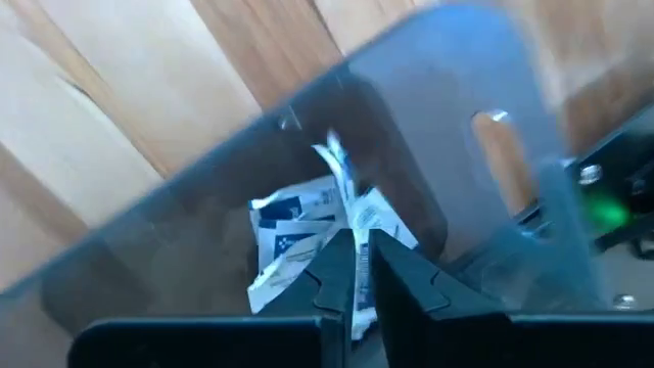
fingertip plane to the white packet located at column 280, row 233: 43 millimeters
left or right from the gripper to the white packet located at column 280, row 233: left
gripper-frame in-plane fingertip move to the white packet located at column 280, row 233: left by 36 millimeters; down by 21 millimeters
